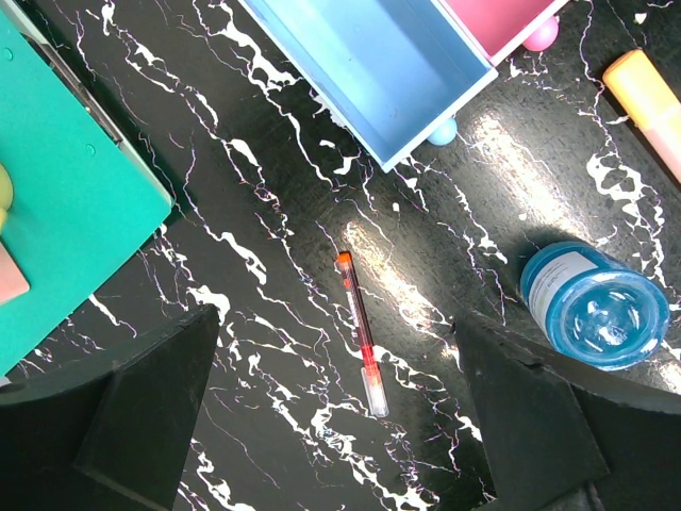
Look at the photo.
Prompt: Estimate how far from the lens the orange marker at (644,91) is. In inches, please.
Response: From the viewpoint of this photo, the orange marker at (644,91) is 9.8 inches away.

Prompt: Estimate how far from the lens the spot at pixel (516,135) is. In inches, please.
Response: From the viewpoint of this photo, the spot at pixel (516,135) is 11.1 inches away.

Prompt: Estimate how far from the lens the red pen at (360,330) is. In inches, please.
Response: From the viewpoint of this photo, the red pen at (360,330) is 13.0 inches away.

